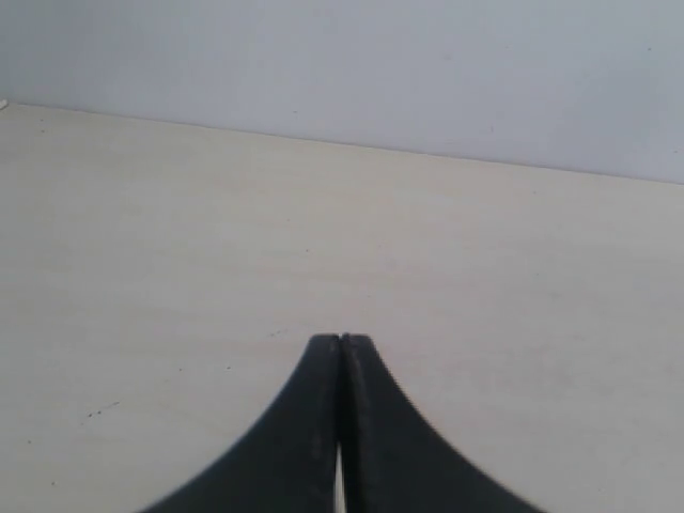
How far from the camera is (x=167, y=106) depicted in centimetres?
65.7

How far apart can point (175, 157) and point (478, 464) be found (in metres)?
0.444

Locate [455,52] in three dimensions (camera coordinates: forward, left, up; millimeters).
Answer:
(621, -136, 211)

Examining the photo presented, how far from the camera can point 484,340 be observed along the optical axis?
40.1 cm

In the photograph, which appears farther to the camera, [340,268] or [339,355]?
[340,268]

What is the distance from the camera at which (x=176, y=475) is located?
284 mm

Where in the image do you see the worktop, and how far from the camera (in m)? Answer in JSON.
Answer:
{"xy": [161, 214], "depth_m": 0.492}

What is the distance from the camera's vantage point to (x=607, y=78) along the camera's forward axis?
64.0cm

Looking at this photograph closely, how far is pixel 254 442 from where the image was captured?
0.074 meters

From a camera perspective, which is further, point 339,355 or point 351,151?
point 351,151

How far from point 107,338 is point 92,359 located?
0.064ft

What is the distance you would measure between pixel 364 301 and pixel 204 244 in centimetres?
15.1

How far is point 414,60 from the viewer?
0.626 metres

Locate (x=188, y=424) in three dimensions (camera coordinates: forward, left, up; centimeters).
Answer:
(31.1, 8.9, -11.3)

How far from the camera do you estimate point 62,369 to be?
0.334m

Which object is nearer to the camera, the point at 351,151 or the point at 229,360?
the point at 229,360

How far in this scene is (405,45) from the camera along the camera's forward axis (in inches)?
24.21

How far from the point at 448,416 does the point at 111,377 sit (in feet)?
0.702
